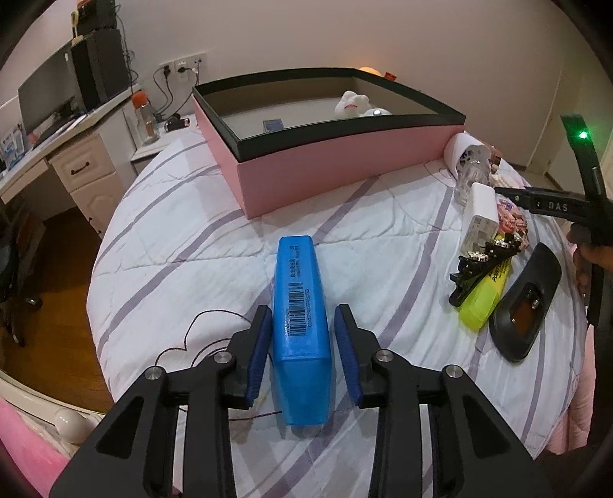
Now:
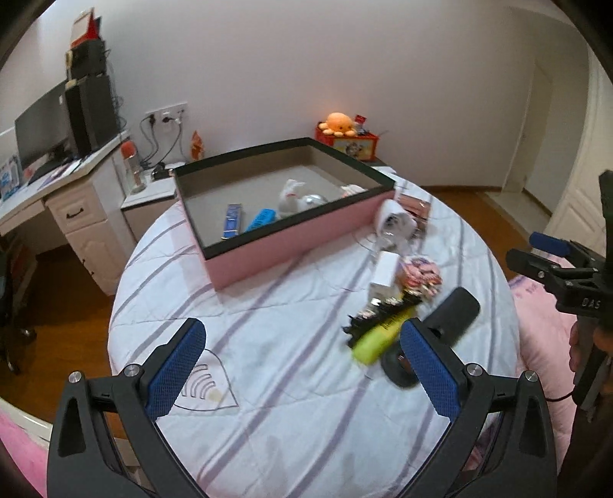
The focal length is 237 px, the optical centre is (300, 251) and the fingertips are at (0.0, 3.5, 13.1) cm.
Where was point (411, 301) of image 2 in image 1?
[514, 248]
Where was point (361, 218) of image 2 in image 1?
[432, 149]
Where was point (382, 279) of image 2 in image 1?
[487, 212]
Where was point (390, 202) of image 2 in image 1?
[464, 136]
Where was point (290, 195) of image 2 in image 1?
[350, 107]
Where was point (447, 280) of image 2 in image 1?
[528, 234]
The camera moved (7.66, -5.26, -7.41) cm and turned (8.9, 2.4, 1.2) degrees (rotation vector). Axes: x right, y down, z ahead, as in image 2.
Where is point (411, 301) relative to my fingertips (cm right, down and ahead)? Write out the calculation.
In image 1: (514, 248)
Lens distortion: too large to triangulate
Depth by eye ~ 20.9 cm
Right of the camera ~ 10.8 cm
Down from the camera ~ 4.9 cm
Offset = (right, down, depth) - fingertips = (10.8, 4.9, 20.9) - (0.0, 3.5, 13.1) = (10.8, 1.4, 7.8) cm
Is that point where the fingertips would close? no
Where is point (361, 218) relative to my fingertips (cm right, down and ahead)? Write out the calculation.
In image 1: (432, 149)
Lens distortion: too large to triangulate
Depth by eye ~ 30.4 cm
Right of the camera ~ 8.1 cm
Down from the camera ~ -4.4 cm
Offset = (right, down, depth) - fingertips = (8.1, -4.4, 30.4) - (0.0, 3.5, 13.1) = (8.1, -7.9, 17.3) cm
Is that point where the fingertips would close? no
